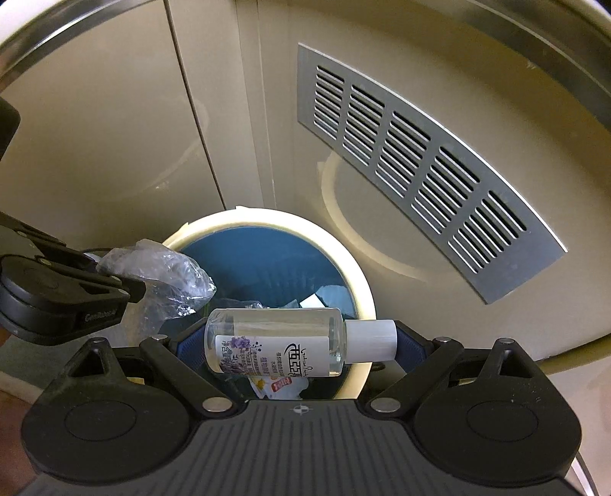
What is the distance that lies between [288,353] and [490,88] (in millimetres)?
153

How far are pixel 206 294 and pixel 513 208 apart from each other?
221 millimetres

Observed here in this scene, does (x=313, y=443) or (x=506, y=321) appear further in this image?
(x=506, y=321)

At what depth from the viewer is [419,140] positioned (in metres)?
0.155

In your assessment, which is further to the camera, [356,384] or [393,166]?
[356,384]

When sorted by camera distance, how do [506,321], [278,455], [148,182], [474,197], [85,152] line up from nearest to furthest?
1. [278,455]
2. [474,197]
3. [506,321]
4. [85,152]
5. [148,182]

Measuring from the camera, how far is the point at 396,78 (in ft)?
0.456

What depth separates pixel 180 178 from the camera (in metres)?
0.346

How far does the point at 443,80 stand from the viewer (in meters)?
0.114

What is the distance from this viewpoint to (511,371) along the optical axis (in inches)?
2.77

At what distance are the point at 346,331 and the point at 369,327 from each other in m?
0.011

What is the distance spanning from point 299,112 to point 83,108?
0.216 m

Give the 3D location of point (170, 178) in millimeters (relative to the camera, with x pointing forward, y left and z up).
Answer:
(336, 174, 100)

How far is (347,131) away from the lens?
0.208m

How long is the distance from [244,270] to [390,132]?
0.304 metres

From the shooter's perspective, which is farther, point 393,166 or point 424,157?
point 393,166

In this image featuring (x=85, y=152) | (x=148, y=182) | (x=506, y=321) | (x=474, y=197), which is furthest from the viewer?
(x=148, y=182)

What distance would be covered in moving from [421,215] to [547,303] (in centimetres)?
11.0

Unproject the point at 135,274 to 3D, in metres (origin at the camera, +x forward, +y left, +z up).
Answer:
(0.187, 0.126, -0.015)

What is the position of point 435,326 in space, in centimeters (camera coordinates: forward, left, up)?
(25.8, -13.1, -7.1)

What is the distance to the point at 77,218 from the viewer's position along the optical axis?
26.8 cm

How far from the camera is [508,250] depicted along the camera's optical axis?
0.139 m

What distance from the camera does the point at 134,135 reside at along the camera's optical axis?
0.833 feet
